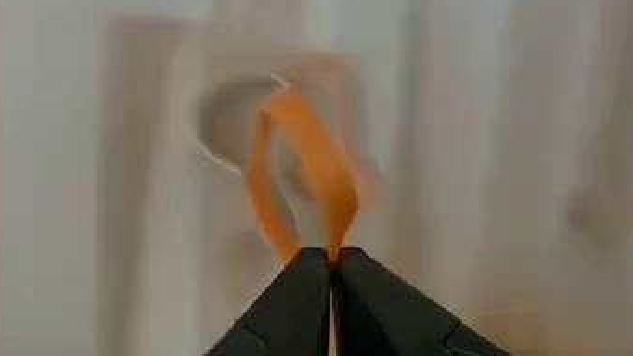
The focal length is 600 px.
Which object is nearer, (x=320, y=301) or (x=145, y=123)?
(x=320, y=301)

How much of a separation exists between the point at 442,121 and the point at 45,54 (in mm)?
176

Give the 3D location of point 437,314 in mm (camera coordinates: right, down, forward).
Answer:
(15, 18, 79)

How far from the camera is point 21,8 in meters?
0.236

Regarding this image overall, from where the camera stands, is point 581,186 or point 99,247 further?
point 581,186

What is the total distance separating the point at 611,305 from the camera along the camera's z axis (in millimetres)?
317

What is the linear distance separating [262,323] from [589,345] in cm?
29.4

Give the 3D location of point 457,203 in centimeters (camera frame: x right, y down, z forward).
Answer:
(6.6, 1.2, 28.9)

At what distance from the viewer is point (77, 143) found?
252 millimetres

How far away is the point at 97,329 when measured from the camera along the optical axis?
0.886 feet

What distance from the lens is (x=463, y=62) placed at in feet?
0.904

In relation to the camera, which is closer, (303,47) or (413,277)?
(303,47)

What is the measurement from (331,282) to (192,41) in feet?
0.601

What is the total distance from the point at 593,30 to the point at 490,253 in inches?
4.48

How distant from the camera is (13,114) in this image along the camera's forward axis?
244 mm

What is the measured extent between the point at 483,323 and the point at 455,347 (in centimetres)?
25.1

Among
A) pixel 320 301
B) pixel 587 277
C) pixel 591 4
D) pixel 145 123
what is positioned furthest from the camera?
pixel 587 277

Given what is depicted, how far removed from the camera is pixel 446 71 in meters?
0.275

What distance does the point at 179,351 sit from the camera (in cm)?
28.0

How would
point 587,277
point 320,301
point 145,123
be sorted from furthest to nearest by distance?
point 587,277 → point 145,123 → point 320,301

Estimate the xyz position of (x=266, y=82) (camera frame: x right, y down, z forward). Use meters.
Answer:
(-0.022, -0.042, 0.261)

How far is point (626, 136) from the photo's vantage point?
29.8cm

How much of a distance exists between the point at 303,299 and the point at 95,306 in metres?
0.214
